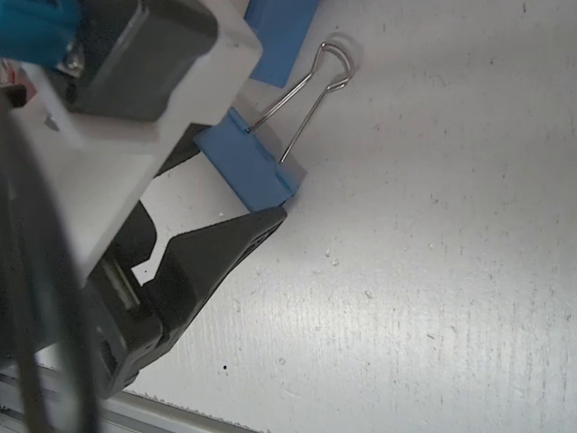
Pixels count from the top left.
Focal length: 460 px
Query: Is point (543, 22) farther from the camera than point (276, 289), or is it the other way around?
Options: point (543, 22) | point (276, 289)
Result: point (276, 289)
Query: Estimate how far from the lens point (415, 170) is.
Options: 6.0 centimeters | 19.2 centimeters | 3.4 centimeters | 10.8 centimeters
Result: 19.2 centimeters
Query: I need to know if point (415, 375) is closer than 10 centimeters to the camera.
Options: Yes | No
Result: No
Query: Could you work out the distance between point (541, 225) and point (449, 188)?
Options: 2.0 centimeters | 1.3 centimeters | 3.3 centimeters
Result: 3.3 centimeters
